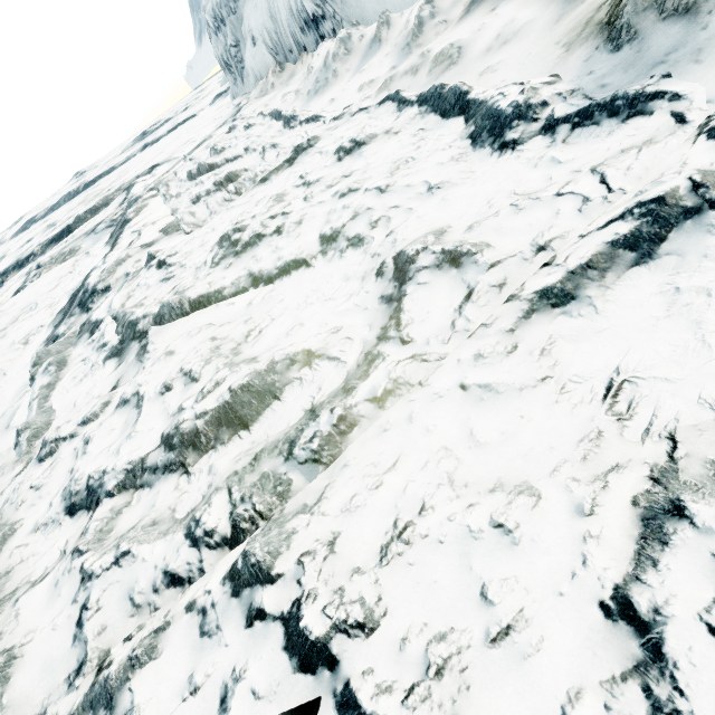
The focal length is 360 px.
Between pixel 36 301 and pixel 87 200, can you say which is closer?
pixel 36 301

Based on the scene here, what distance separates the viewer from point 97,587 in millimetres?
2643

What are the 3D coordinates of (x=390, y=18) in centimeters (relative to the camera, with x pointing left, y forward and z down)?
(-80, 869, -824)

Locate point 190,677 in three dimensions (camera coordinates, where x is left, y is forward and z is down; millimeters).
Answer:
(944, 2021, 1810)

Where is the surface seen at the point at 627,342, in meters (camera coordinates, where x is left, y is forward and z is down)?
(-1.66, 2.20, -0.09)

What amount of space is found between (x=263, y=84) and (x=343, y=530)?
633 inches

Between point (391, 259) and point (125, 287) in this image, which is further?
point (125, 287)

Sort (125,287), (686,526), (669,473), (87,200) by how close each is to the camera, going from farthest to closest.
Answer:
(87,200)
(125,287)
(669,473)
(686,526)

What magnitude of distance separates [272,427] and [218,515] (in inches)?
31.1

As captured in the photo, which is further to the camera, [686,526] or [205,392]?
[205,392]

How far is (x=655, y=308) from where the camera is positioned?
225 cm

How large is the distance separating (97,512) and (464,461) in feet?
10.9

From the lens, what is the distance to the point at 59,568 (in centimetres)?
302

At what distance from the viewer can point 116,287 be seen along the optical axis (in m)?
6.93

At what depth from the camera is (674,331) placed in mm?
2119

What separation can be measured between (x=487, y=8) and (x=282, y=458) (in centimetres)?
868

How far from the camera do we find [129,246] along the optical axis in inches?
315

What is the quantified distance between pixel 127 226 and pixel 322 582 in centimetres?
1100

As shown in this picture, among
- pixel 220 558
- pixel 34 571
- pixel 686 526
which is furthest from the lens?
pixel 34 571

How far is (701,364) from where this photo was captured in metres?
1.95

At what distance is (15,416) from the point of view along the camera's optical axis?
551 centimetres

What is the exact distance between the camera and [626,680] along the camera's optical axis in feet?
4.25

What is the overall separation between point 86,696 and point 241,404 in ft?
6.82
